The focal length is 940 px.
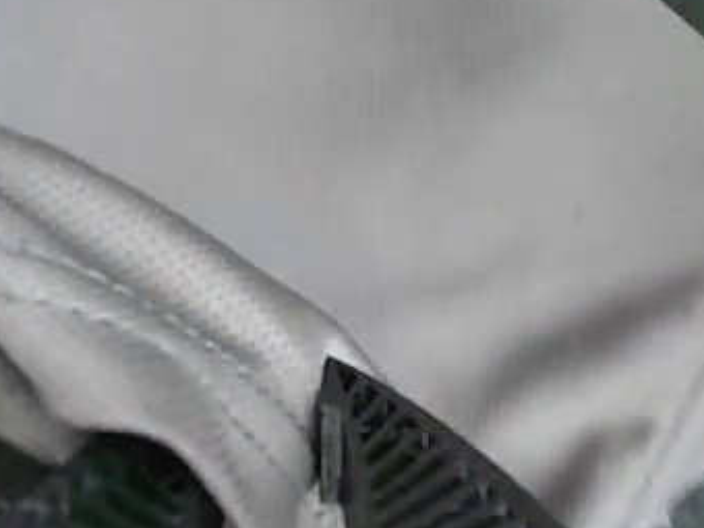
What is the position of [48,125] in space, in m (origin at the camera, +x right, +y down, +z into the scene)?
(-0.044, -0.020, 0.135)

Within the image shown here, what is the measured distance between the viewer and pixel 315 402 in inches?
5.07

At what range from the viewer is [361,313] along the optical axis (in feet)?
0.48

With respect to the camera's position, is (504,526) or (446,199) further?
(446,199)

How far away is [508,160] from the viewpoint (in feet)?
0.50

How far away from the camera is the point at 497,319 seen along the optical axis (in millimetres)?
154

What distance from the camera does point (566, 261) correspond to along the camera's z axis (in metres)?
0.16

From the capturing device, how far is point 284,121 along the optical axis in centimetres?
14.3

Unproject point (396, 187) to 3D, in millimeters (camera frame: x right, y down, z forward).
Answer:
(7, -12, 148)

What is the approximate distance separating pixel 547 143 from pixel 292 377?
5.8 centimetres

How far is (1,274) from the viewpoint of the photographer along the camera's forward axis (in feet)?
0.41

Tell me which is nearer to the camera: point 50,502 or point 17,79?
point 50,502

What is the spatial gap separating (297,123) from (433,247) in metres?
0.03

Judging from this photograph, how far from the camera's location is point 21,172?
0.421ft

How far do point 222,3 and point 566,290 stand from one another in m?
0.07

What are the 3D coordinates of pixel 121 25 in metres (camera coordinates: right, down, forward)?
(-0.034, -0.035, 0.136)

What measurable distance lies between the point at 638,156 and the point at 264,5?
66 millimetres

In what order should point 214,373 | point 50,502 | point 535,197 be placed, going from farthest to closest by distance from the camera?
point 535,197 > point 214,373 > point 50,502

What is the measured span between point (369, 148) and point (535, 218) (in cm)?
3.0

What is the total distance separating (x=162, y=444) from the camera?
0.366ft

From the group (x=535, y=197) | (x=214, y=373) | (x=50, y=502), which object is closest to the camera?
(x=50, y=502)

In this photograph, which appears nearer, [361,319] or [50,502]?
[50,502]
